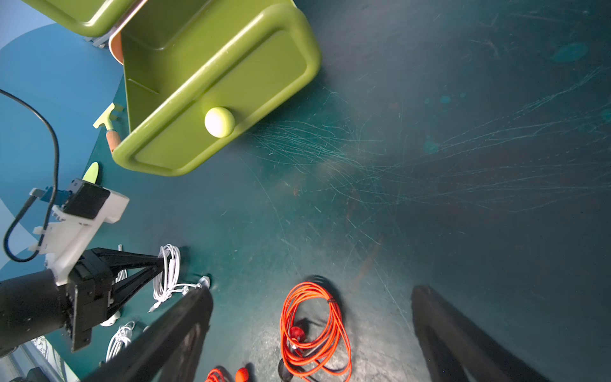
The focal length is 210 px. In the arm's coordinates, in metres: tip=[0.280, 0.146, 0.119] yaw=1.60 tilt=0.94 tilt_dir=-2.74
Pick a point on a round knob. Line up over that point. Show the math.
Round knob: at (219, 121)
Where the gripper would land: (363, 288)
Offset right in the image ≈ -0.084 m
Offset up in the image ≈ 0.120 m
Image right, in the arm's axes = (cos(yaw), sin(yaw)) = (cos(1.60), sin(1.60)) = (-0.029, 1.000)
Image up, in the arm's axes = (-sin(yaw), cos(yaw)) = (-1.000, -0.029)
Move = offset right * image right + offset up * image up = -0.084 * (-0.029, 1.000) + 0.120 * (-1.000, -0.029) = (-0.118, -0.087) m
Target = tip + move = (0.280, 0.146) + (-0.118, -0.087) = (0.162, 0.059) m
Length of the move = sqrt((-0.118)^2 + (-0.087)^2) = 0.147 m
Lined up already (within 0.02 m)? 0.147 >= 0.02, so no
